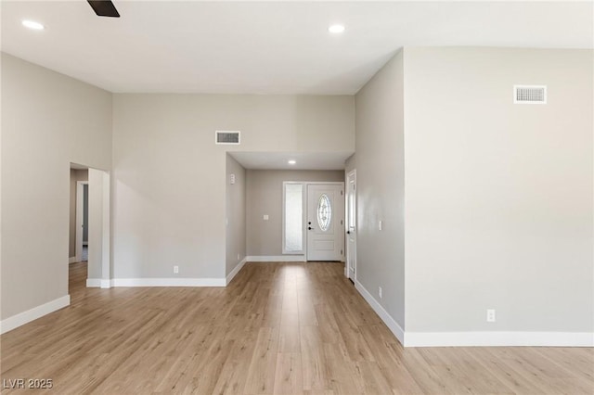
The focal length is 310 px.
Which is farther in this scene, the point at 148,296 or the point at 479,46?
the point at 148,296

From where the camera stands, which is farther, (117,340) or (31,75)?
(31,75)

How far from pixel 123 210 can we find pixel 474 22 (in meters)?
5.51

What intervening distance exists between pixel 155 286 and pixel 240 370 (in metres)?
3.29

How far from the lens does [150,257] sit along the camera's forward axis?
17.6ft

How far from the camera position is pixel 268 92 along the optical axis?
16.8 ft

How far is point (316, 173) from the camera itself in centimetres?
818

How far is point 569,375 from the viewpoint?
2643mm

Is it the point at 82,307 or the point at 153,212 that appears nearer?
the point at 82,307

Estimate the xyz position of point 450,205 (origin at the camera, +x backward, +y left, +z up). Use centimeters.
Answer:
(-324, -158, -8)

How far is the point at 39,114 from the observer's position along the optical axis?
3.95 metres

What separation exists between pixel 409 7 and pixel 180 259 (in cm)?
480

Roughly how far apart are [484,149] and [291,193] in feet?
17.7

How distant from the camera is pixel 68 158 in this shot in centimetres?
441

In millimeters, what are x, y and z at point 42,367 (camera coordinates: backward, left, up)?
(-2705, 2193, -1466)

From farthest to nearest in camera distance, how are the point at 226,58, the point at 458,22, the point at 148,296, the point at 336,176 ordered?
the point at 336,176 → the point at 148,296 → the point at 226,58 → the point at 458,22

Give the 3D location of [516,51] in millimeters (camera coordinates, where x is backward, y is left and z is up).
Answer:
(-3303, -2307, 1536)

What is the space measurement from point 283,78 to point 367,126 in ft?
4.55

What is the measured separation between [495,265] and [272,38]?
328 centimetres

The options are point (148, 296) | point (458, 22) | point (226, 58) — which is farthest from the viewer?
point (148, 296)

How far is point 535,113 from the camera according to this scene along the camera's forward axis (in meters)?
3.28

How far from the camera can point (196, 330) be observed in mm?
3518

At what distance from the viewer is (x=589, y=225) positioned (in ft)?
10.6
